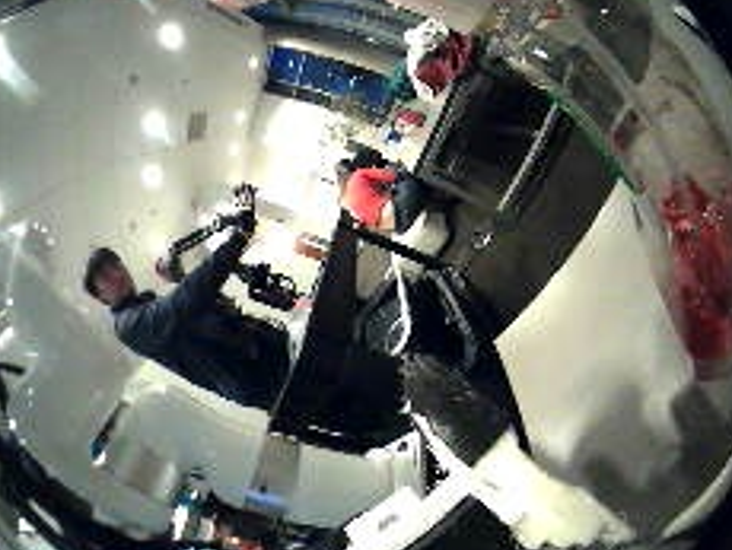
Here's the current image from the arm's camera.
I need the actual distance from point 208,185 to point 275,157, not the on-screen one. (Unit: feet) Format: JSON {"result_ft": 6.5}
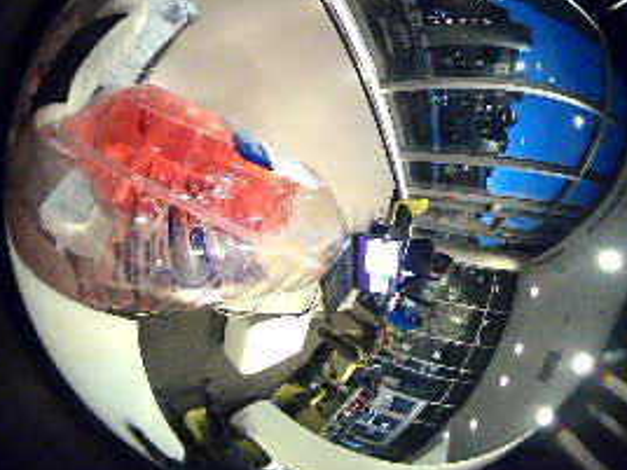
I need the actual distance from point 274,118 to point 410,253, not the on-screen one. (Unit: feet) Format: JSON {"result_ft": 5.5}
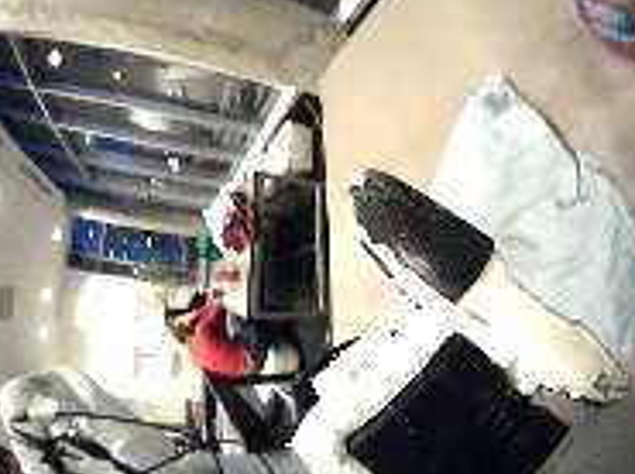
I need the actual distance from point 197,211 to point 145,97, not the on-screen one. (Unit: feet) Format: JSON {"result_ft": 12.7}
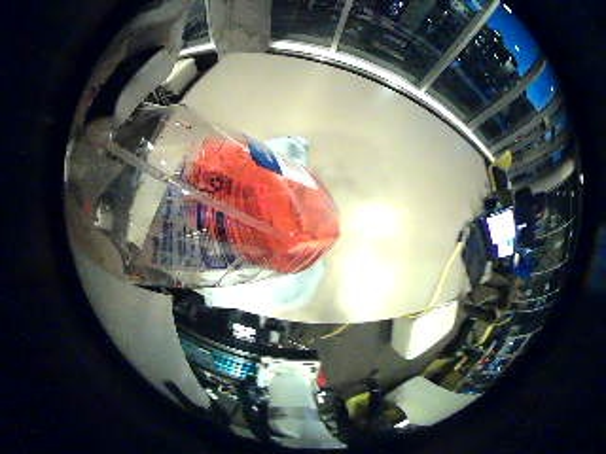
I need the actual distance from point 389,309 to point 341,279, not the on-screen one. (Unit: feet) Format: JSON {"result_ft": 0.6}
